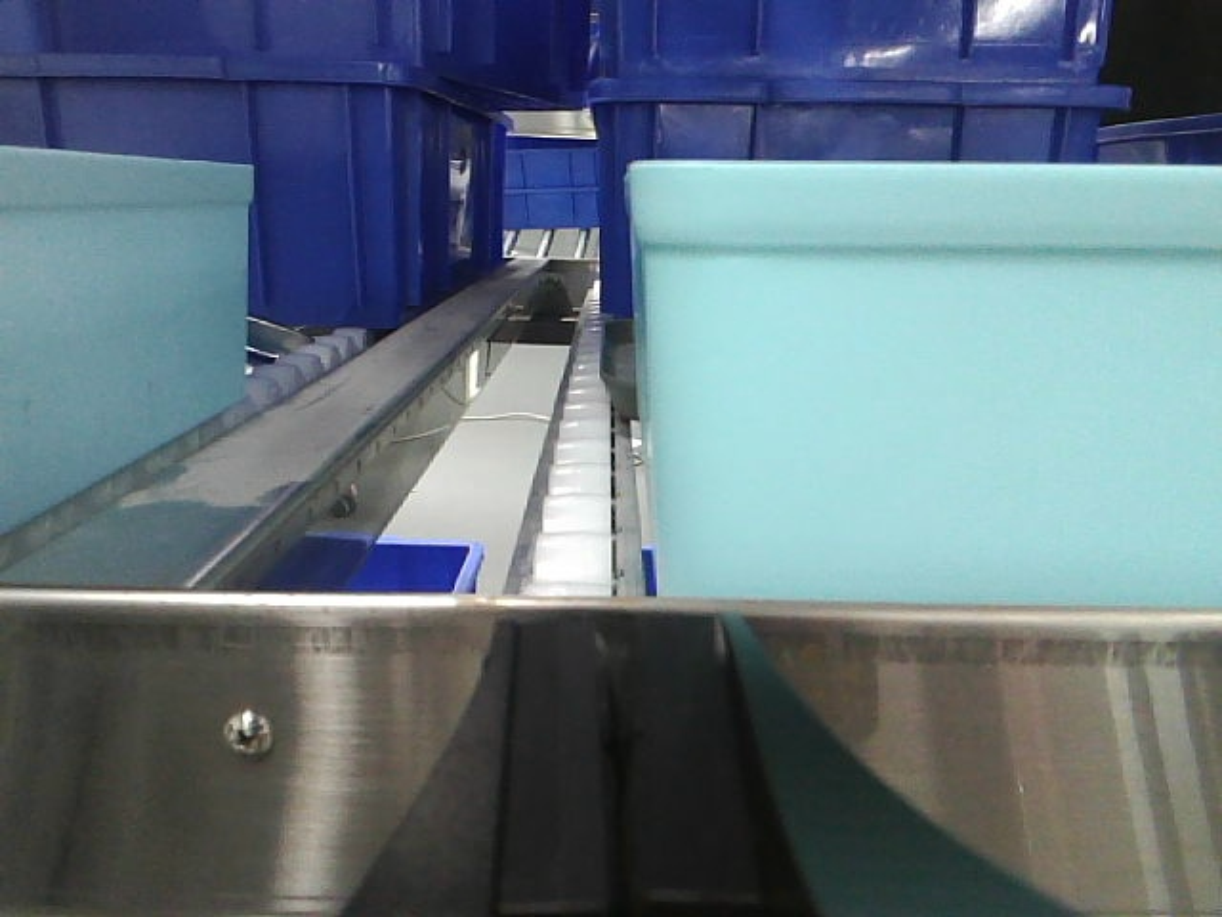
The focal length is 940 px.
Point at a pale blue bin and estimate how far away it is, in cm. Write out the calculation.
Location: (121, 247)
Opposite edges: (126, 157), (126, 463)
Size in the image = 463 - 157 = 306 px
Physical size ~ 10.9 cm
Depth = focal length * physical size / size in the image = 940 * 10.9 / 306 = 33.5 cm
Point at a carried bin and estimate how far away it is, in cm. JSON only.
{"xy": [375, 218], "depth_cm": 61.6}
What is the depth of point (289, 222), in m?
0.623
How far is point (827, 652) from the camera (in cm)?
21.1
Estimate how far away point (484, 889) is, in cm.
7.2
